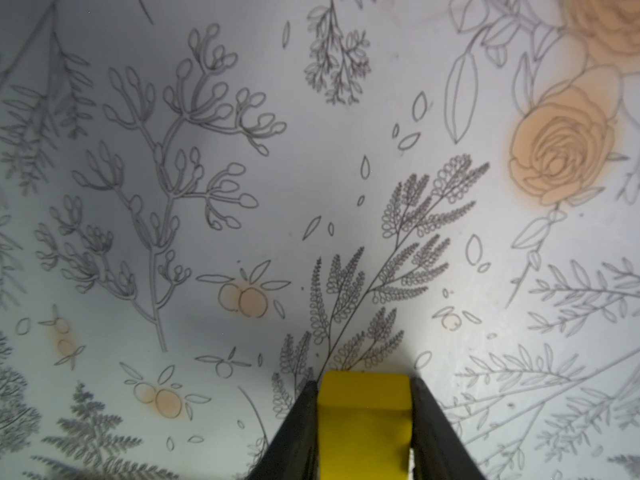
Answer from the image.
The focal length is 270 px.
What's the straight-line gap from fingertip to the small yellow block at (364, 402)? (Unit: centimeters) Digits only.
1.2
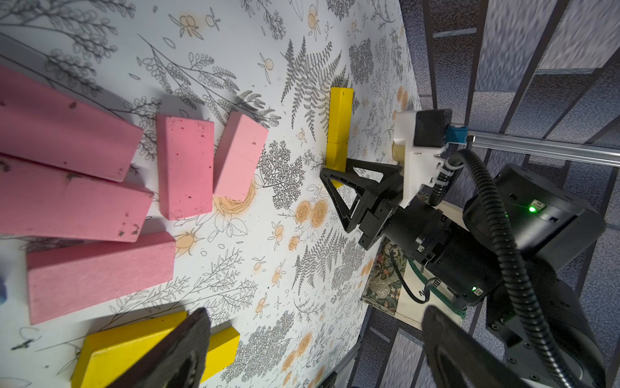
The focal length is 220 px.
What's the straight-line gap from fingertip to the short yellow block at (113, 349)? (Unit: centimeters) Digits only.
13.1
